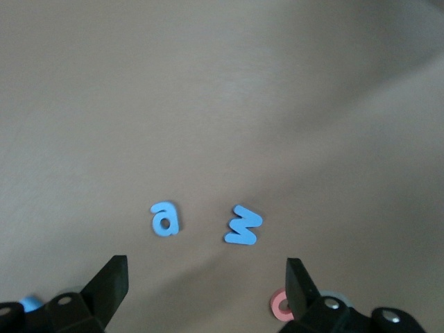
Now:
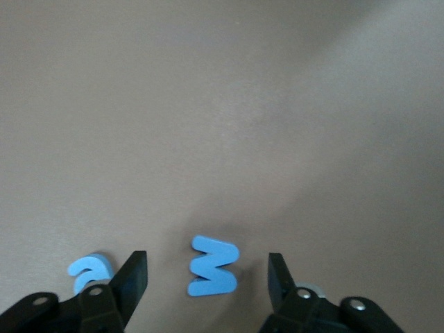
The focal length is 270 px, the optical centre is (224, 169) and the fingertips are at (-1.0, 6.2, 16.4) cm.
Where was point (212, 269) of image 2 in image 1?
[243, 228]
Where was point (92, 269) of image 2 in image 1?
[166, 211]
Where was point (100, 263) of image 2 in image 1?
[172, 208]
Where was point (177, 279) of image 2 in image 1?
[218, 229]
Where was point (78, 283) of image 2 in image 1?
[156, 218]
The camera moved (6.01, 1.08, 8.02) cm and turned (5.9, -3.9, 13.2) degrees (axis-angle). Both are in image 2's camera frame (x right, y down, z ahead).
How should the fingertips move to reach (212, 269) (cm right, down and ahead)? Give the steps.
In image 1: (243, 228)
Lens distortion: small
Corrected for the turn = (243, 228) rotated by (-5.9, 3.9, -13.2) degrees = (279, 250)
Disparity in x = 279 - 212 = 67 px
Pixels from centre = 279 - 224 = 55 px
Depth = (focal length * move right - pixels from centre * move ahead) / disparity = (270 * 6.01 - 55 * 8.02) / 67 = (1622.7 - 441.1) / 67 = 1181.6 / 67 = 17.6 cm
Right of the camera = (x - centre x) * depth / focal length = (212 - 224) * 17.6 / 270 = -0.8 cm
Down from the camera = (y - centre y) * depth / focal length = (269 - 169) * 17.6 / 270 = 6.5 cm
Offset = (right, down, depth) - fingertips = (-0.8, 6.5, 17.6) - (-1.0, 6.2, 16.4) = (0.2, 0.3, 1.2) cm
Between the fingers? maybe
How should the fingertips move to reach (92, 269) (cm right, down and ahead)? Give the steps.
In image 1: (166, 211)
Lens distortion: small
Corrected for the turn = (166, 211) rotated by (-5.9, 3.9, -13.2) degrees = (198, 249)
Disparity in x = 198 - 92 = 106 px
Pixels from centre = 198 - 224 = -26 px
Depth = (focal length * move right - pixels from centre * move ahead) / disparity = (270 * 6.01 - (-26) * 8.02) / 106 = (1622.7 - (-208.52)) / 106 = 1831.22 / 106 = 17.3 cm
Right of the camera = (x - centre x) * depth / focal length = (92 - 224) * 17.3 / 270 = -8.5 cm
Down from the camera = (y - centre y) * depth / focal length = (269 - 169) * 17.3 / 270 = 6.4 cm
Offset = (right, down, depth) - fingertips = (-8.5, 6.4, 17.3) - (-1.0, 6.2, 16.4) = (-7.5, 0.2, 0.9) cm
Between the fingers? no
